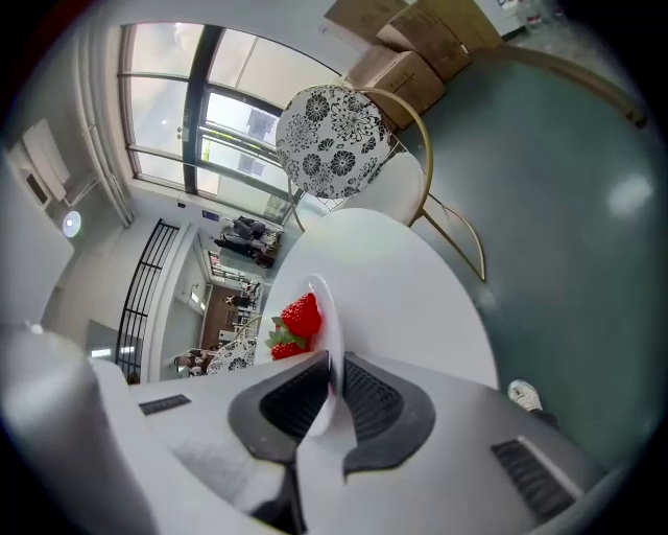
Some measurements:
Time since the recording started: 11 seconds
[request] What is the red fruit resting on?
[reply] The red fruit is resting on a white dish.
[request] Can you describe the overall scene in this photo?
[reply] A gripper holds the edge of a white dish with red strawberries at a round white table. A chair with a black-and-white floral back stands by the table, with large windows and cardboard boxes beyond it. The room has a greenish floor and an open area in the background.
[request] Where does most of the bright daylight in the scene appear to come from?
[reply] It comes from the large windows in the upper left of the photo.
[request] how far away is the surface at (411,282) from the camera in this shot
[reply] 8.7 centimeters
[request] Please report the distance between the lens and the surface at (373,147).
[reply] 41.3 centimeters
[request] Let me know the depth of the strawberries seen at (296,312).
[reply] 14.0 centimeters
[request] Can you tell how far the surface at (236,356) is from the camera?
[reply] 64.2 centimeters
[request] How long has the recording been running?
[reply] 11 seconds
